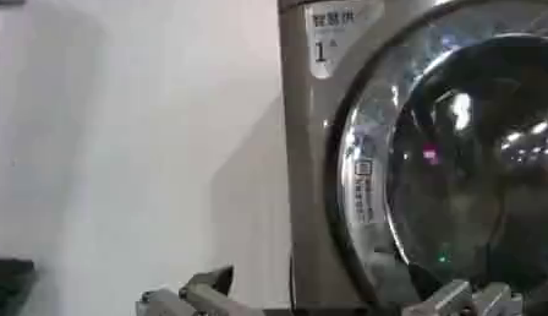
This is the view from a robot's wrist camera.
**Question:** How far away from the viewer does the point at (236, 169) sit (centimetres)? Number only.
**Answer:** 139.1

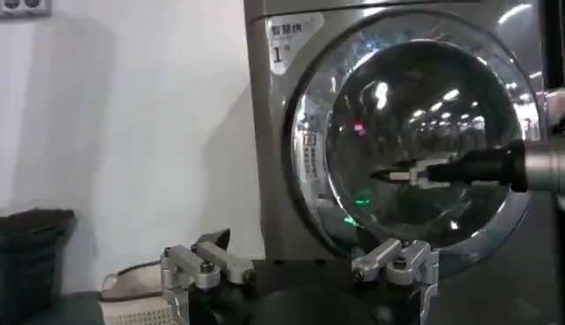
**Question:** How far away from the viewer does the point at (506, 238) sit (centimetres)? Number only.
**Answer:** 63.1

